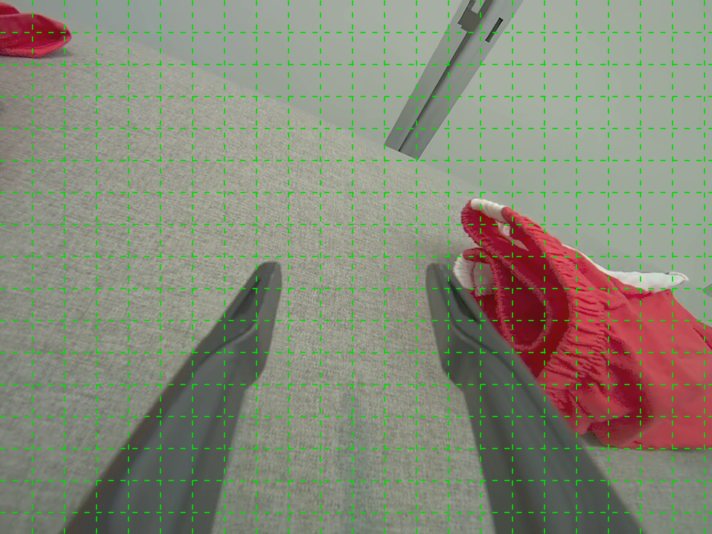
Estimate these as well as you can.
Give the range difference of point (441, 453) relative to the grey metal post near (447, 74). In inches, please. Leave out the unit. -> -16.9
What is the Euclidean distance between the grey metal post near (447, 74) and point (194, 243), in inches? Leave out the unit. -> 22.1
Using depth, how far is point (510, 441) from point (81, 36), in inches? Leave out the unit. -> 14.1
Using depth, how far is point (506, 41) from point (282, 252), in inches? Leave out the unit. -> 22.2
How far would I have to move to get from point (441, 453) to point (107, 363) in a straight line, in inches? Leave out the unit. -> 5.1
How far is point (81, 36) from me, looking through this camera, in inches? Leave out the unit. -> 9.8
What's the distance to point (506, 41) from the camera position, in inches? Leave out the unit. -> 21.4
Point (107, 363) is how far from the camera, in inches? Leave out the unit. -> 4.6
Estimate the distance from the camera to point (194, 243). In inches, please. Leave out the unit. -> 6.4
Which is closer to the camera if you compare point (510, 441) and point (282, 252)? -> point (510, 441)
